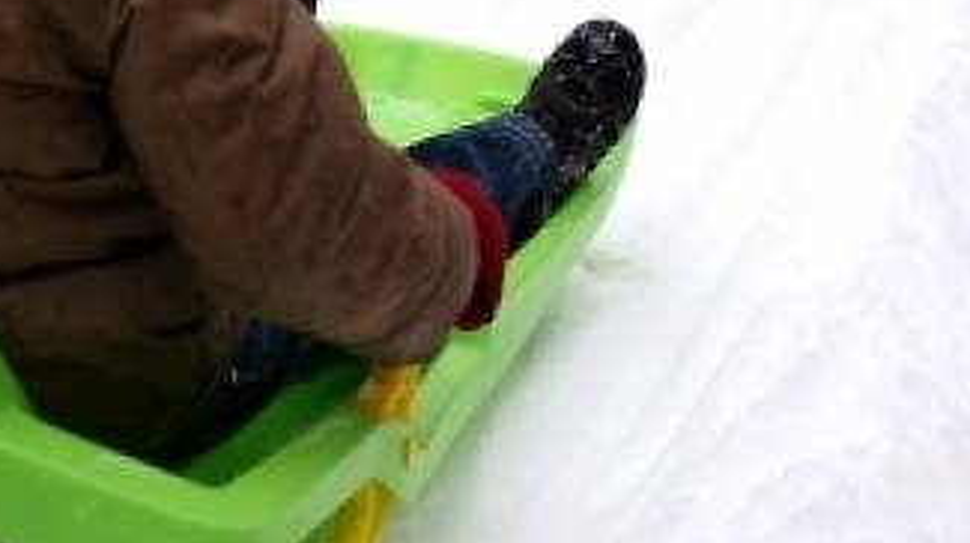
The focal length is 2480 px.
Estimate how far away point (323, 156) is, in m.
1.217
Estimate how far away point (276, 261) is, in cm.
122.5
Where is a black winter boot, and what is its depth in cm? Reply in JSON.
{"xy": [586, 96], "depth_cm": 169.9}
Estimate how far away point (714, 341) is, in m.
1.687
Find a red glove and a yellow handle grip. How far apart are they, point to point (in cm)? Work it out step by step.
Red glove: at (482, 246), depth ≈ 141.0 cm
Yellow handle grip: at (356, 523), depth ≈ 137.0 cm
Difference across the image ≈ 16.9 cm
Depth difference = 141.0 - 137.0 = 4.0 cm
Distance = sqrt(difference across the image^2 + depth difference^2) = sqrt(16.9^2 + 4.0^2) = 17.4 cm
